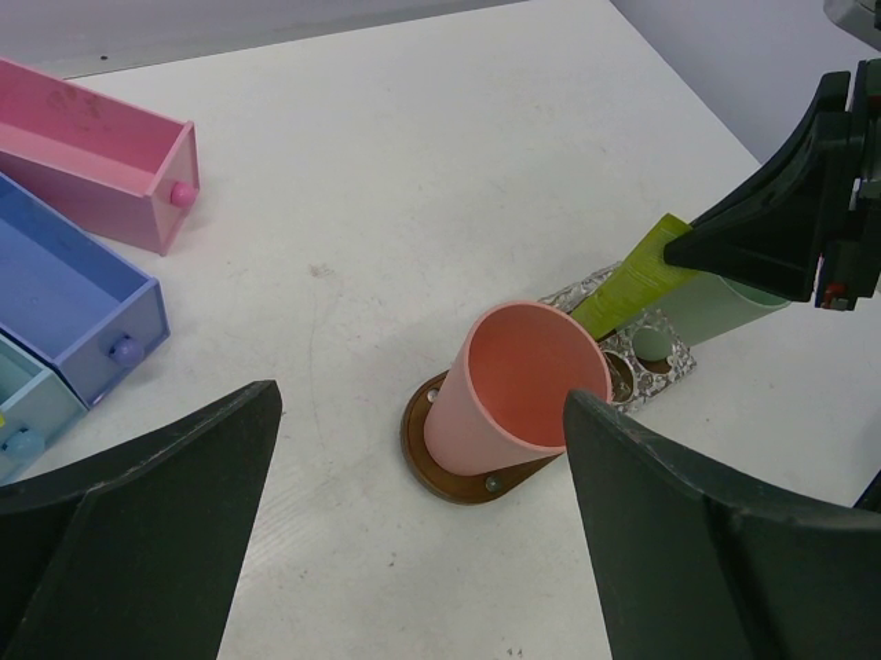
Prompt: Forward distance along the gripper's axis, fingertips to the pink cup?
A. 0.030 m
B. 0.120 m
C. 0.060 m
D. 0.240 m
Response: B.

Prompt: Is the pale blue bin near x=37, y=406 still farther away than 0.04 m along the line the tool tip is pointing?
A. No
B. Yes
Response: B.

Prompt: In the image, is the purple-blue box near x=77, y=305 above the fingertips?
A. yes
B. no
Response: A.

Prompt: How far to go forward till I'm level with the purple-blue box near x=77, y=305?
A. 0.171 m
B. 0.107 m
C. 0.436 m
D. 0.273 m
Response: A.

